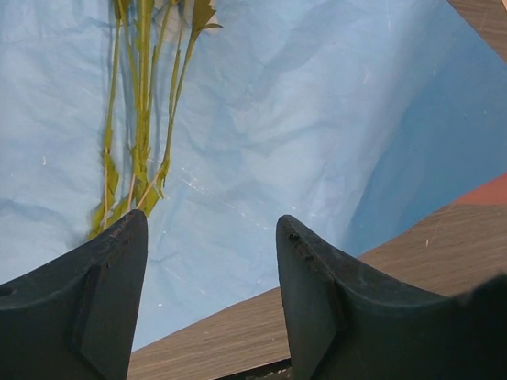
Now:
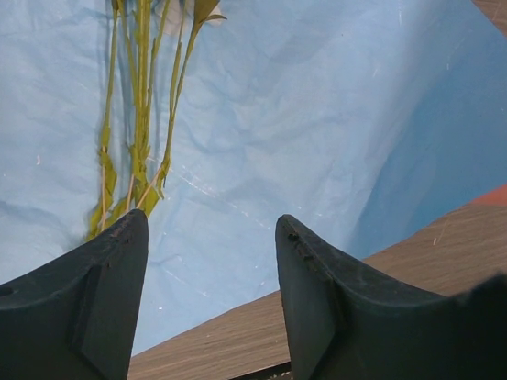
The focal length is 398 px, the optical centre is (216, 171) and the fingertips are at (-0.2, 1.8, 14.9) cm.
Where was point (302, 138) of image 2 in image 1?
[296, 141]
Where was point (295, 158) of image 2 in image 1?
[290, 160]
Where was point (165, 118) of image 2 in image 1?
[164, 121]
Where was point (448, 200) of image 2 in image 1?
[435, 199]
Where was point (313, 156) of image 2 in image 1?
[307, 159]
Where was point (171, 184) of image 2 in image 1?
[171, 185]
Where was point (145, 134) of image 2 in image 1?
[146, 136]
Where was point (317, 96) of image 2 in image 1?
[310, 102]
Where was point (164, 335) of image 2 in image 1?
[163, 331]
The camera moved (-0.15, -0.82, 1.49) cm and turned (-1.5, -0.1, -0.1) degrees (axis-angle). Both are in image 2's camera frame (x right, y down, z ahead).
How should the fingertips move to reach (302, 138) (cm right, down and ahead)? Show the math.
Same point in image 1: (296, 141)
Lens distortion: small
Corrected for the turn = (296, 141) rotated by (1.5, 0.1, 0.1) degrees = (297, 131)
Disparity in y = 131 - 138 = -7 px, too small to triangulate
Depth ≈ 37.9 cm
Right of the camera = (x - centre x) · depth / focal length = (302 - 216) · 37.9 / 398 = 8.2 cm
Down from the camera = (y - centre y) · depth / focal length = (138 - 171) · 37.9 / 398 = -3.1 cm
Offset = (right, down, depth) - fingertips = (8.2, -3.1, 37.9) - (-0.2, 1.8, 14.9) = (8.4, -4.9, 23.0) cm
Between the fingers? no
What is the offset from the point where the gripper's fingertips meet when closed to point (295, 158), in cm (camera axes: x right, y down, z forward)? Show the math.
Same point in image 1: (290, 160)
Lens distortion: small
Corrected for the turn = (290, 160) rotated by (1.5, 0.1, 0.1) degrees = (291, 150)
Disparity in y = 150 - 158 = -8 px, too small to triangulate
Depth ≈ 37.7 cm
Right of the camera = (x - centre x) · depth / focal length = (295 - 216) · 37.7 / 398 = 7.5 cm
Down from the camera = (y - centre y) · depth / focal length = (158 - 171) · 37.7 / 398 = -1.2 cm
Offset = (right, down, depth) - fingertips = (7.5, -1.2, 37.7) - (-0.2, 1.8, 14.9) = (7.7, -3.0, 22.8) cm
Between the fingers? no
